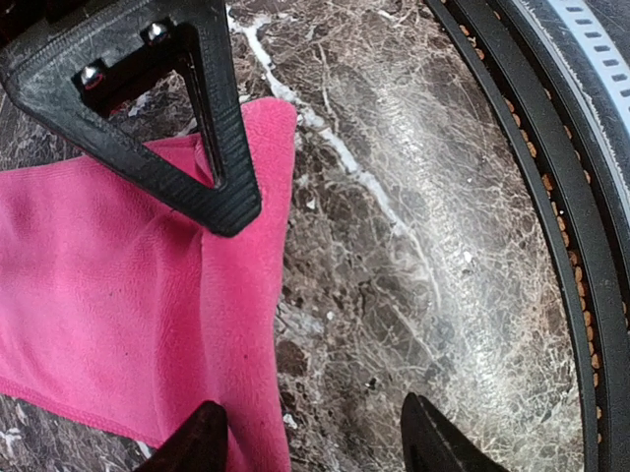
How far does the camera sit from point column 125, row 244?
5.3 in

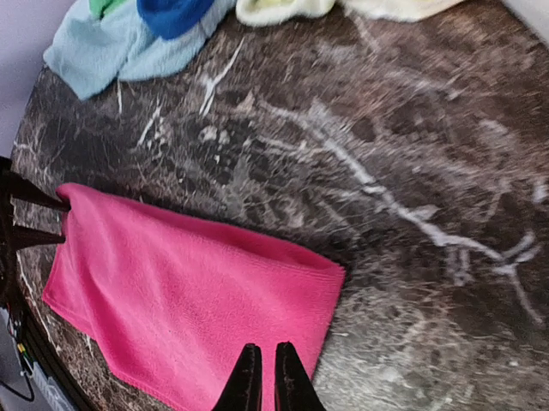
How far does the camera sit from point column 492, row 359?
4.6 in

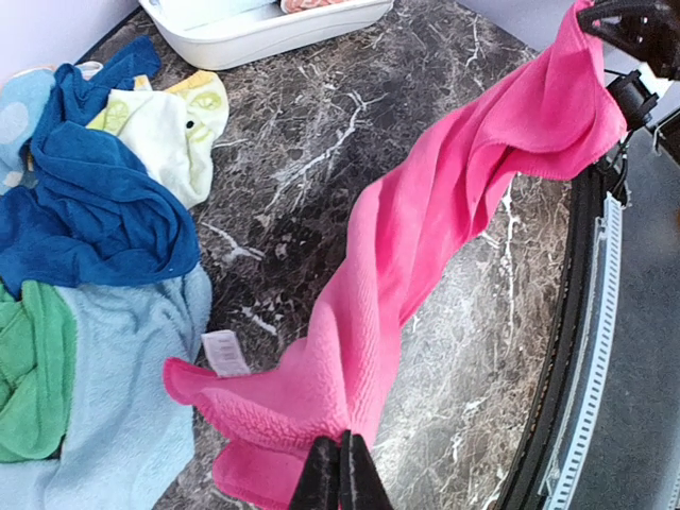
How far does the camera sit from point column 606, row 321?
15.9 in

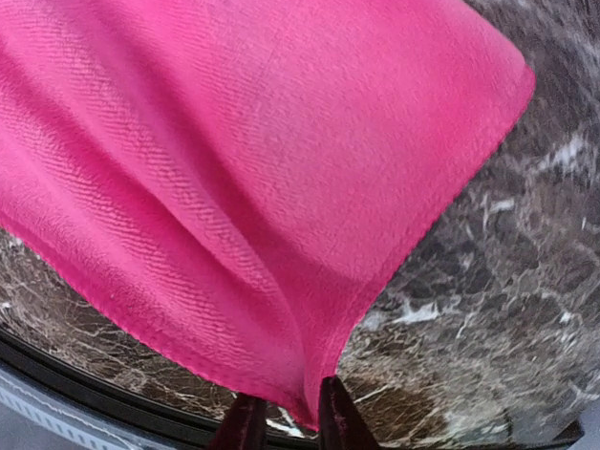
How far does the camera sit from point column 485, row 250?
4.5 in

